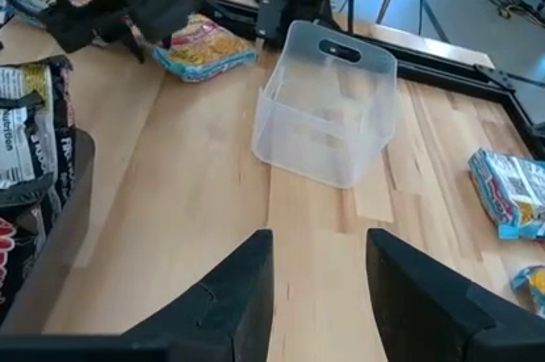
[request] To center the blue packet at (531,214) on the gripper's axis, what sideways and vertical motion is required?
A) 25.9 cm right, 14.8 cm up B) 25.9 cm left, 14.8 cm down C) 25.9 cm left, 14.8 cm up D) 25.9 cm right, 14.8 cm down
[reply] D) 25.9 cm right, 14.8 cm down
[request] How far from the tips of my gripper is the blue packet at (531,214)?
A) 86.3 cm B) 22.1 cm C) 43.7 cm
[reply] C) 43.7 cm
